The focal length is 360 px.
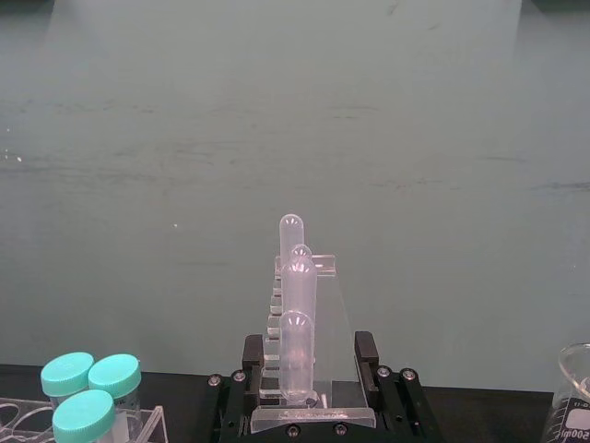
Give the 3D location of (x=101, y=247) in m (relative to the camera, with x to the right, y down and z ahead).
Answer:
(-0.419, 0.055, 0.788)

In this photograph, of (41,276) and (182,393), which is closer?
(182,393)

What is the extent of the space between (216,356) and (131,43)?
69.0 centimetres

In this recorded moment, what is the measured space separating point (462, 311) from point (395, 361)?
0.194m

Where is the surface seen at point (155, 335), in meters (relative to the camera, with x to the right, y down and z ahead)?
(-0.328, 0.268, 0.859)

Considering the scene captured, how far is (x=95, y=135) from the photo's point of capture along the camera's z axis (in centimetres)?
71.0

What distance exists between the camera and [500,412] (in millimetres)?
371

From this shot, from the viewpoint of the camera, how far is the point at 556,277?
73.1 centimetres

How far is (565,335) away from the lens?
2.566ft

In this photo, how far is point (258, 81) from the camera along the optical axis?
2.142 feet

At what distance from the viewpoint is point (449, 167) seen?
2.207 ft

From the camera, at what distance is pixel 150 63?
2.159 feet

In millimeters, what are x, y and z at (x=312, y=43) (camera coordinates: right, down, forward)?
(32, -309, 625)

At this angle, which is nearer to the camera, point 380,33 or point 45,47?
point 380,33

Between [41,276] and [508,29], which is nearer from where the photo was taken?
[508,29]

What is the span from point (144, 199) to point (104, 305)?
28.6 cm

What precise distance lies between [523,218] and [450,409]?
47.0 cm

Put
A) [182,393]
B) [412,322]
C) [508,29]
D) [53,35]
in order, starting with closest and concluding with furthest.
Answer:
[182,393] → [508,29] → [53,35] → [412,322]

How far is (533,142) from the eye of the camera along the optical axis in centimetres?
64.6

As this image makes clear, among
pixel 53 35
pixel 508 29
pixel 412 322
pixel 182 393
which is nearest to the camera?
pixel 182 393

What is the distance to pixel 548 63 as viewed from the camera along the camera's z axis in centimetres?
60.8

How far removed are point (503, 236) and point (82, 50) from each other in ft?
2.869

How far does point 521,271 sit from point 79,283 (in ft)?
3.137
